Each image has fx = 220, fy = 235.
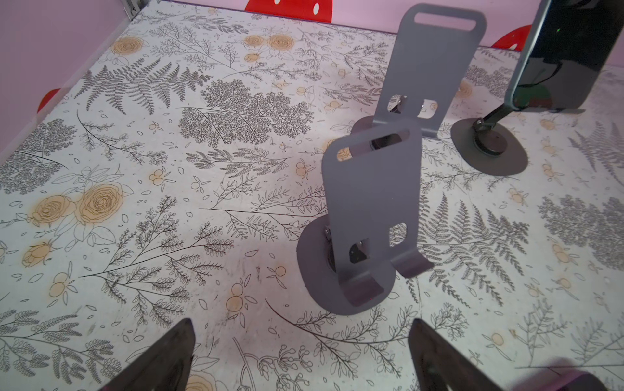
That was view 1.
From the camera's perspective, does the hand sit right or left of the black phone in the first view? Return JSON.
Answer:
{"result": "left"}
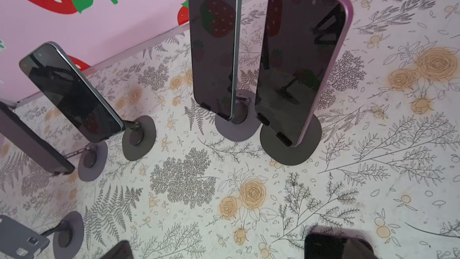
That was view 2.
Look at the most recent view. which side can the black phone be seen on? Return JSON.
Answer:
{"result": "left"}
